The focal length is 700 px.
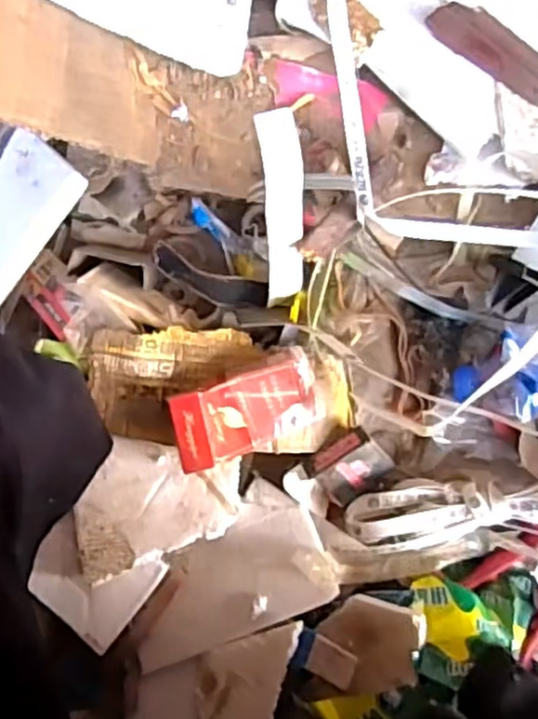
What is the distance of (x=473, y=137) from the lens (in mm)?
549

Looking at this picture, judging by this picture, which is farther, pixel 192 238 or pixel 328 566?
pixel 192 238

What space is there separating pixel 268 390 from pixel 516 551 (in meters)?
0.235

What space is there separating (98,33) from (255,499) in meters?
0.378

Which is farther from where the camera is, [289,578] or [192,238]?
[192,238]

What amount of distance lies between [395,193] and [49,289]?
293 mm

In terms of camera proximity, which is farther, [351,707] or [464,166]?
[464,166]

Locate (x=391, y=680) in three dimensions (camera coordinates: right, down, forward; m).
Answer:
(0.086, 0.227, 0.507)

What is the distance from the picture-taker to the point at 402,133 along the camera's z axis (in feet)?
1.880

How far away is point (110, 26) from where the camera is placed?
0.512 meters

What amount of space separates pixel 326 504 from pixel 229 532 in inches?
3.45

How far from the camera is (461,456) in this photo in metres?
0.597

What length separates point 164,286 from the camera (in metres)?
0.591

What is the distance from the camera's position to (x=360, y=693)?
512 millimetres

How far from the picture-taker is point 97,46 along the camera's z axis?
1.689ft

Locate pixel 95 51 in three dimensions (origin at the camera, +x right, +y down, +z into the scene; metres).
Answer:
(-0.131, -0.231, 0.514)

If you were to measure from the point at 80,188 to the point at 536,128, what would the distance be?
35.0 cm

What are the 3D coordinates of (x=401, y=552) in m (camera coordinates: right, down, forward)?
(0.106, 0.154, 0.571)

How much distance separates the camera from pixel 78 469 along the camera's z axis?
0.514 metres

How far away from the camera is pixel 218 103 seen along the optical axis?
561 millimetres

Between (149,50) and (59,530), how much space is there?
1.224ft
